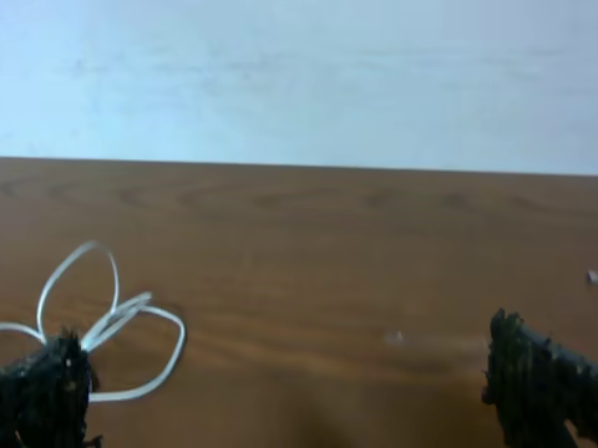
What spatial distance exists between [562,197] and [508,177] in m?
0.07

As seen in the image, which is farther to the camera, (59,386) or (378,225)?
(378,225)

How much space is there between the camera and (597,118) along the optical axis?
50.5 cm

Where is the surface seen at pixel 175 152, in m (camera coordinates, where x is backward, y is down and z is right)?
(-0.607, -0.110, -0.190)

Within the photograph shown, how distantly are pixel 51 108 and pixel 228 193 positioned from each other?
32.8 cm

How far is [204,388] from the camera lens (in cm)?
28.3

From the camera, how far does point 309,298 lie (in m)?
0.36

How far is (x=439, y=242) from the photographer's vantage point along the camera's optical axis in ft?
1.40

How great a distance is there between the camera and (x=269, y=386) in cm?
28.5

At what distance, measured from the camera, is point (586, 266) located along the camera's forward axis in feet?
1.28

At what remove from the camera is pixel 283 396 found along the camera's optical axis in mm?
278

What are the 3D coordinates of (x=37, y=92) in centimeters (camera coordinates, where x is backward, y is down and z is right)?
(-58.5, -19.9, -39.6)

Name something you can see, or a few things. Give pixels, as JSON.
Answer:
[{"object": "white cable", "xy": [112, 319]}]

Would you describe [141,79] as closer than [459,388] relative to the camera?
No

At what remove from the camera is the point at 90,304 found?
0.35 m

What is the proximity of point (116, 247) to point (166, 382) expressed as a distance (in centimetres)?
19.7

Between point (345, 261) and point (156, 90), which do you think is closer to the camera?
point (345, 261)
